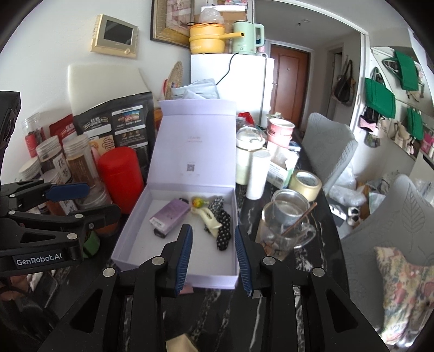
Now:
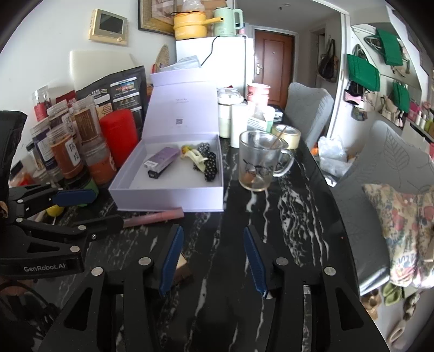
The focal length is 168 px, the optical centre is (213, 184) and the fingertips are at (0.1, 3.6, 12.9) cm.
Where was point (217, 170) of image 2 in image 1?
[231, 236]
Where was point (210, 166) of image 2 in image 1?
[224, 234]
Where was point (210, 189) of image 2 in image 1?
[224, 277]
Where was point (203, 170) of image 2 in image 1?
[216, 237]
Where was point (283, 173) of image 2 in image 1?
[302, 245]
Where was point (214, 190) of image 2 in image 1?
[229, 277]
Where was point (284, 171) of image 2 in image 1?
[304, 243]
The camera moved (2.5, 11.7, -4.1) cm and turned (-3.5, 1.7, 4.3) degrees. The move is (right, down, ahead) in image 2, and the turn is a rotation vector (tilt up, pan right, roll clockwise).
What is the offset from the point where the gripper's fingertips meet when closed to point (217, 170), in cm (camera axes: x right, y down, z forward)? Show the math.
Match in image 1: (231, 236)
Lens distortion: small
With the camera's turn undone = (231, 236) rotated by (3.5, -1.7, -4.3) degrees = (229, 224)
Parallax in y = 224 - 170 = 54 px
Pixels from centre = 224 - 184 = 40 px
Depth = (focal length · move down - pixels from centre · move ahead) / parallax = (168 · 11.7 - 40 · (-4.1)) / 54 = (1965.6 - (-164)) / 54 = 2129.6 / 54 = 39.4 cm
Right of the camera ≈ 1.1 cm
Down from the camera ≈ -3.4 cm
Offset = (right, down, depth) - fingertips = (1.1, -3.4, 39.4) - (0.1, 3.6, 12.9) = (1.0, -7.0, 26.5) cm
Between the fingers? no
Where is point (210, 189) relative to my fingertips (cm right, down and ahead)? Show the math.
Match in image 1: (224, 277)
Lens distortion: too large to triangulate
Depth by eye ≈ 27.4 cm
Right of the camera = (x - centre x) · depth / focal length = (210 - 213) · 27.4 / 168 = -0.5 cm
Down from the camera = (y - centre y) · depth / focal length = (189 - 184) · 27.4 / 168 = 0.8 cm
Offset = (right, down, depth) - fingertips = (-0.5, 0.8, 27.4) - (0.1, 3.6, 12.9) = (-0.6, -2.8, 14.5) cm
Between the fingers? no
